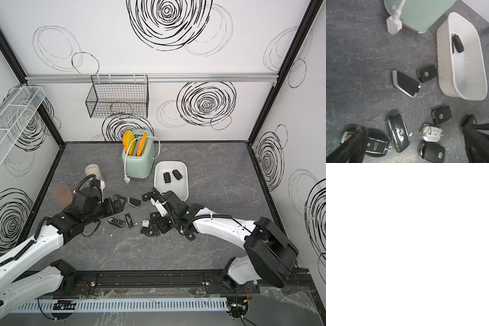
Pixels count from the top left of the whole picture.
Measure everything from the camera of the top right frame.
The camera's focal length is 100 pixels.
Depth aside, aligning with the box at (443, 47) needs a move of 8 cm to the right and 2 cm up.
Depth-wise, along the approach, the box at (443, 47) lies in front of the fingers by 23 cm.
